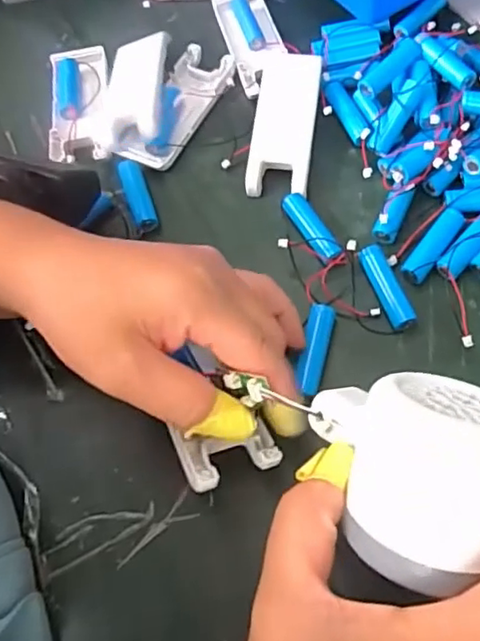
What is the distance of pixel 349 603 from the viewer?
200mm

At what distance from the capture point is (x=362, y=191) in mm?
363

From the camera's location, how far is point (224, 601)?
0.990 ft

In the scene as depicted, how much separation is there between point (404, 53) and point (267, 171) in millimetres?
120

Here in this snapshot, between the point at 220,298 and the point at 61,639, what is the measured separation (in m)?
0.17

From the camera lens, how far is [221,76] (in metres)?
0.40

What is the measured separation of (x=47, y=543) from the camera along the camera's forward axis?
1.063 ft

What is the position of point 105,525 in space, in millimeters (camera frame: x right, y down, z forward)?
(-62, 95, 322)

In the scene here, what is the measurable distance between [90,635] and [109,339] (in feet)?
0.47

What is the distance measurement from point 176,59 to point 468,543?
0.36 m

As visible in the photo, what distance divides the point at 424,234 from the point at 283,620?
0.22 m

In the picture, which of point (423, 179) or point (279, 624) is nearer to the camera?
point (279, 624)

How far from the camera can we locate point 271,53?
0.40 metres

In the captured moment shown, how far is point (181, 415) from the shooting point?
0.26m

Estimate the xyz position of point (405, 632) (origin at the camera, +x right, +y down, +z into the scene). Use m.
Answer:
(0.050, 0.088, 0.184)

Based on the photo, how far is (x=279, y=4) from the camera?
43.1 centimetres

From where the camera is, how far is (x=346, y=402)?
9.22 inches

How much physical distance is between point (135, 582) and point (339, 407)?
14.4 cm

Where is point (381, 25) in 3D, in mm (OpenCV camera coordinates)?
(104, -216, 392)
